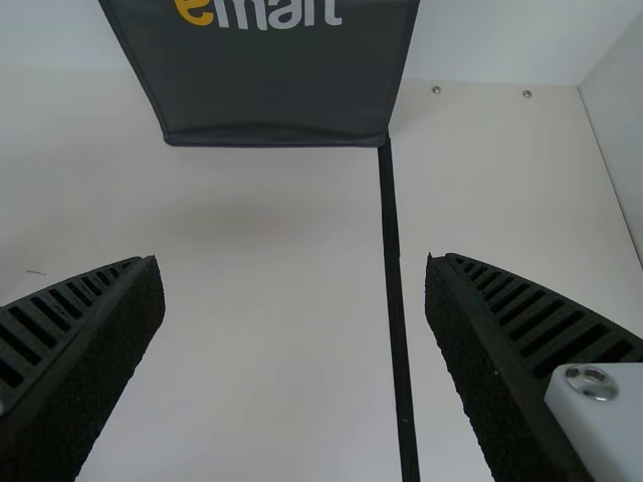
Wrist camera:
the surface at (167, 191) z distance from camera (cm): 50
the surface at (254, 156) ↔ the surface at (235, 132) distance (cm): 4
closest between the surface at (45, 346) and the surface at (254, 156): surface at (45, 346)
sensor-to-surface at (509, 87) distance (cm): 60
